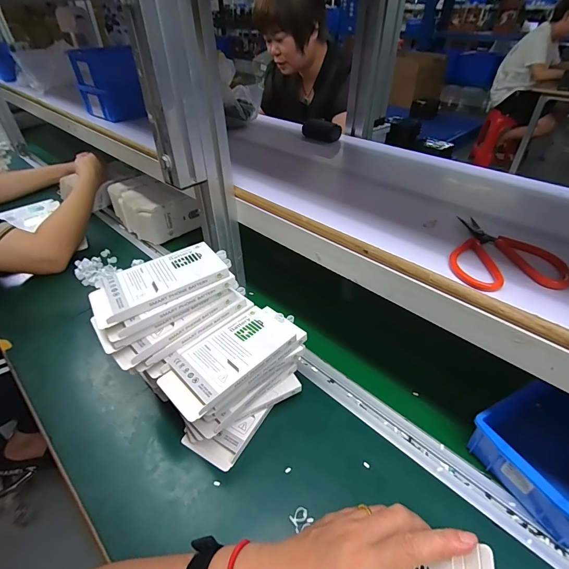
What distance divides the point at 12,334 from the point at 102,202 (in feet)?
1.409

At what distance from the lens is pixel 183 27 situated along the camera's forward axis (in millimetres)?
340

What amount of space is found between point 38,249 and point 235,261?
1.475 ft

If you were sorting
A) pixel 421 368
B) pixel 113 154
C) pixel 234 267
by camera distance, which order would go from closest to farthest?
pixel 234 267 → pixel 421 368 → pixel 113 154

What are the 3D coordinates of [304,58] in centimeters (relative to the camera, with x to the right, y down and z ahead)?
(5.7, -65.7, 99.4)

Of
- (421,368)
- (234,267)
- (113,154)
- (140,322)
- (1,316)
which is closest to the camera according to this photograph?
(140,322)

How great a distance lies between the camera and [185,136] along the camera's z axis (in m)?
0.389

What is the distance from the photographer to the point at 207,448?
41.6 centimetres

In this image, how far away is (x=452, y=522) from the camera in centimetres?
35.3

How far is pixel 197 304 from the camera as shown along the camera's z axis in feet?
1.342

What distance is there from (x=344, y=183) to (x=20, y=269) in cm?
66.6

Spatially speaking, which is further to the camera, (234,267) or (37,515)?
(37,515)

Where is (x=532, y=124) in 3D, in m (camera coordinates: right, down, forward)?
(1.554, -1.003, 2.139)

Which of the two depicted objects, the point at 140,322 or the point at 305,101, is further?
the point at 305,101

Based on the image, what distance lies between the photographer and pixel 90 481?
0.401 metres

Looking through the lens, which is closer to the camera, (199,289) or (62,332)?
(199,289)

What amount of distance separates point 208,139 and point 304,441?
389 mm

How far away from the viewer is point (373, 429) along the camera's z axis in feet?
1.436

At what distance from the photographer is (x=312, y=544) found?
263 mm

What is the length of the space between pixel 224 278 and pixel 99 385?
10.36 inches

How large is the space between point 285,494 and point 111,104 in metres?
0.763

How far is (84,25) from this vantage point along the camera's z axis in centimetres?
72.0

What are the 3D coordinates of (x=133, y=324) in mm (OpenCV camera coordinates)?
(-163, 43, 367)
